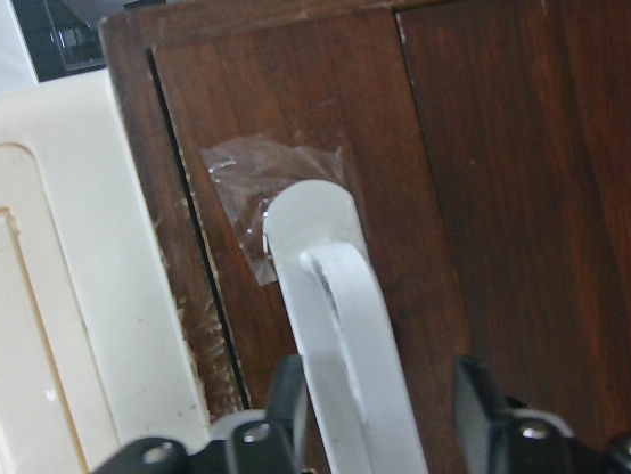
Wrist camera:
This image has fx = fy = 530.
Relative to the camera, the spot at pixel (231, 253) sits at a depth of 170 mm.
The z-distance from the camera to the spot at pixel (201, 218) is 169 mm.
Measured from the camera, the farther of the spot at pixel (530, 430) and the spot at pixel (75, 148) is the spot at pixel (75, 148).
